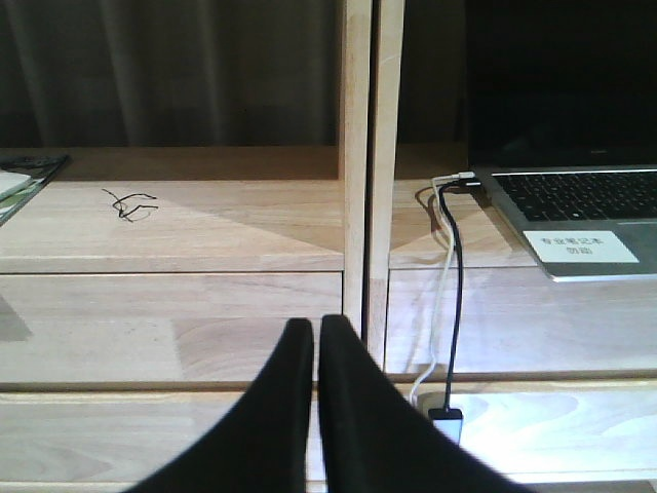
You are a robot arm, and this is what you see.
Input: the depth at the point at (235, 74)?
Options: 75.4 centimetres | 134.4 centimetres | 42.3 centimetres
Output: 75.4 centimetres
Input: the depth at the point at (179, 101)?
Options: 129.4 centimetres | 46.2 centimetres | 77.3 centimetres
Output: 77.3 centimetres
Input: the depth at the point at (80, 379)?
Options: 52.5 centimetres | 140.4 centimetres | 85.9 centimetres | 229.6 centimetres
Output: 52.5 centimetres
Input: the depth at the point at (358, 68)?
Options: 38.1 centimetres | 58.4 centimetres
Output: 38.1 centimetres
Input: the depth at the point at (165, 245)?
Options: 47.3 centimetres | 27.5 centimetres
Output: 47.3 centimetres
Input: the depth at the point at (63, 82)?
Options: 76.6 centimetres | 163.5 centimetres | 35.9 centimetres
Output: 76.6 centimetres
